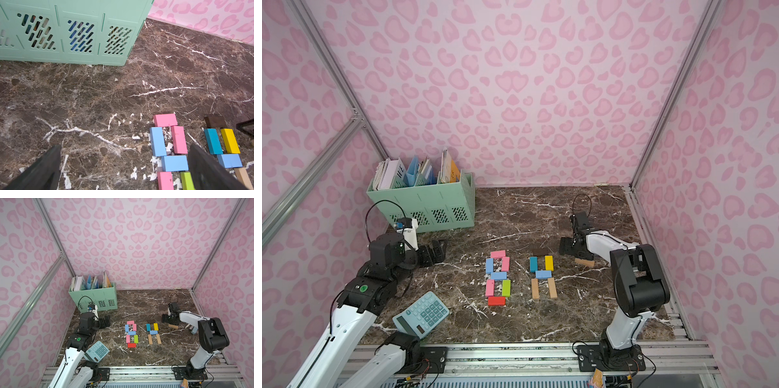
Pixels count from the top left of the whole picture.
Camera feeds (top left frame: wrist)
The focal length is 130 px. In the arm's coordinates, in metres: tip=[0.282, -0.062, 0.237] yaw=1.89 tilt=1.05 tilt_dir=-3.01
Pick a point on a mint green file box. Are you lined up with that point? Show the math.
Mint green file box: pixel (63, 0)
Going straight down, the gripper lands at: (92, 159)
Gap right in the picture ≈ -0.090 m
Gap up in the picture ≈ 0.205 m
Picture right, in the arm's axes = (cos(yaw), sin(yaw)) = (cos(1.89), sin(1.89)) = (-0.314, 0.949)
Picture up, in the arm's axes = (-sin(yaw), cos(yaw)) = (-0.949, -0.314)
Move = gap right · picture right + gap up · picture up = -0.090 · (-0.314, 0.949) + 0.205 · (-0.949, -0.314) = (-0.166, -0.150) m
Target = tip + move = (0.282, -0.062) + (-0.166, -0.150) = (0.116, -0.212) m
Length of the move = √((-0.166)² + (-0.150)²) = 0.224 m
Lined up (within 0.02 m)? 0.224 ≥ 0.02, so no
